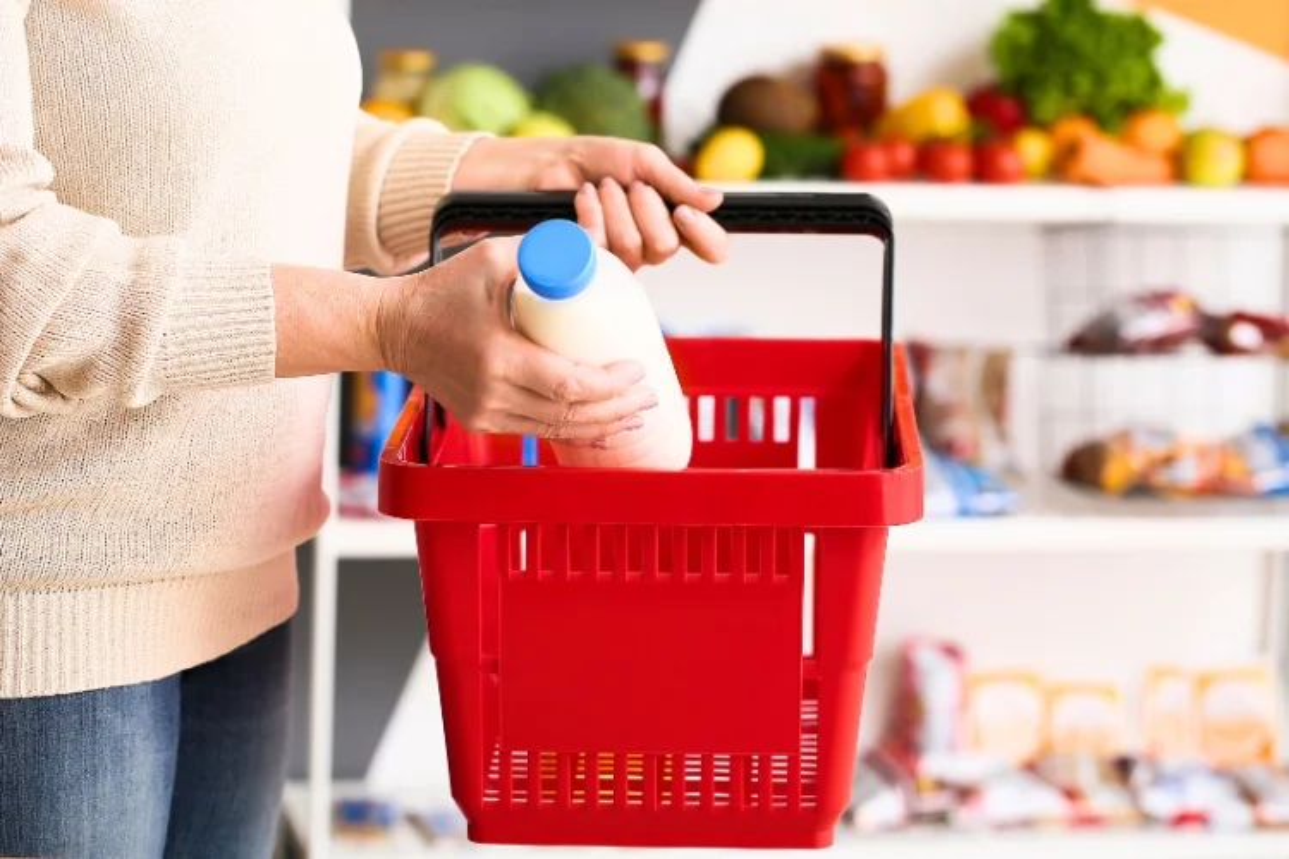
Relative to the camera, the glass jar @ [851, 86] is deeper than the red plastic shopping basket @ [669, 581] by 1.3 meters.
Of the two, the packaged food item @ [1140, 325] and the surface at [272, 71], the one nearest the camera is the surface at [272, 71].
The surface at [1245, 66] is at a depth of 3.1 meters.
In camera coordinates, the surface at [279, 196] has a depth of 1.7 meters.
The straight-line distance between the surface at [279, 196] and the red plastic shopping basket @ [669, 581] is 0.4 meters.
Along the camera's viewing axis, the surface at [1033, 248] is 3.1 meters out.
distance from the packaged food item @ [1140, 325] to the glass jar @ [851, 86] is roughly 0.4 meters
